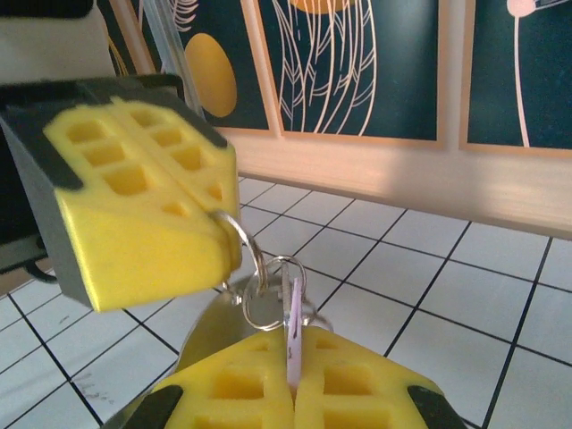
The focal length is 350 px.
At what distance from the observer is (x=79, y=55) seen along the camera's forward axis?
12.9 centimetres

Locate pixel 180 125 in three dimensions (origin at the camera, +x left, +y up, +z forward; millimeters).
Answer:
(33, 29, 111)

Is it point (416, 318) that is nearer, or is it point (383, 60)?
point (416, 318)

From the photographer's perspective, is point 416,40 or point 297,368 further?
point 416,40

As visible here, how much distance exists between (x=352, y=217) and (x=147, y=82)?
1.616 ft

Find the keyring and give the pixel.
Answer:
(243, 243)

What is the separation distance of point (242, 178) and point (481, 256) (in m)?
0.545

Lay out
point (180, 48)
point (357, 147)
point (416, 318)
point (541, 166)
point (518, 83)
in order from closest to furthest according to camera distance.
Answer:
point (416, 318), point (518, 83), point (541, 166), point (357, 147), point (180, 48)

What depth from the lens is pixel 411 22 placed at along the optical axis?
1.537 feet

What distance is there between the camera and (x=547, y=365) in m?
0.323

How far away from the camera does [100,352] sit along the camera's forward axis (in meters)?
0.451

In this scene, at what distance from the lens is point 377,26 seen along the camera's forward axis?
50.0cm

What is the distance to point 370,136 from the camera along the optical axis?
1.958 feet

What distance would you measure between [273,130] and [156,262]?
27.08 inches

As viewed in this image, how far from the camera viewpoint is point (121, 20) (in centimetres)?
71.8

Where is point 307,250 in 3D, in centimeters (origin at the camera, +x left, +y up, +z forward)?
(-3.3, -5.0, 54.9)

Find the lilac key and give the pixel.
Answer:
[292, 326]

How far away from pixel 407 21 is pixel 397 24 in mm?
14

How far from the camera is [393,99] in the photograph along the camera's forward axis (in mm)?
538
